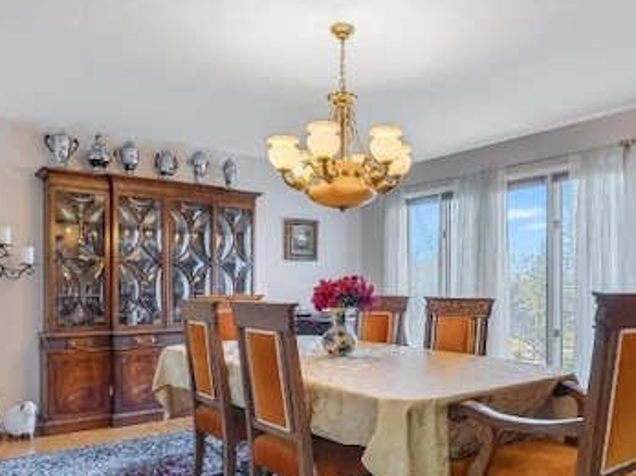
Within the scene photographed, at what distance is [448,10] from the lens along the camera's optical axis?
2.78 m

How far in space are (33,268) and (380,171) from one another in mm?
3126

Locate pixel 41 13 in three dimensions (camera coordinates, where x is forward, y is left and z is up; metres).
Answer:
(3.00, 1.30, 1.06)

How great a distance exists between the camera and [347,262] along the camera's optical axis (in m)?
6.44

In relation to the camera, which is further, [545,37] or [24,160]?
[24,160]

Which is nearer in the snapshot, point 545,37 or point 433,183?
point 545,37

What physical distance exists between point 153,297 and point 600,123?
385 cm

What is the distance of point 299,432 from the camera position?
2054mm

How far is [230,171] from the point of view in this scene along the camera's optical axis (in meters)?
5.56

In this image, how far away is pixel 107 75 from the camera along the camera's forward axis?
382 cm

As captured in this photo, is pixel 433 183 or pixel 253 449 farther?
pixel 433 183

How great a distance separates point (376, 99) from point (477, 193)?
5.06ft

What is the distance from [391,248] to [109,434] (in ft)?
10.3

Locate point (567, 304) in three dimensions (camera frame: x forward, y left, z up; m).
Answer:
(4.30, -1.96, -0.52)

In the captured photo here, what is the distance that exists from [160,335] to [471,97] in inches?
123

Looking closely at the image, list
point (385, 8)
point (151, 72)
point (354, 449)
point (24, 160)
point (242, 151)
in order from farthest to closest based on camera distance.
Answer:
point (242, 151) > point (24, 160) > point (151, 72) > point (385, 8) > point (354, 449)

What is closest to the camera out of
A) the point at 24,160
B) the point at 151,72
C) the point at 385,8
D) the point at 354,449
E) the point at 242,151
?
the point at 354,449

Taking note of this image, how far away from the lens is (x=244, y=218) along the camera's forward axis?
5482 millimetres

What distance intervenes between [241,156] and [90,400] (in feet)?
8.59

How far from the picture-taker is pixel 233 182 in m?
5.67

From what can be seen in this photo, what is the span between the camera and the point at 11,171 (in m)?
4.72

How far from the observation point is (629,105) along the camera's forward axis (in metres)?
3.95

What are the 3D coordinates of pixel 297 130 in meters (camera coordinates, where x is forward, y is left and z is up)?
(4.90, 0.15, 0.87)
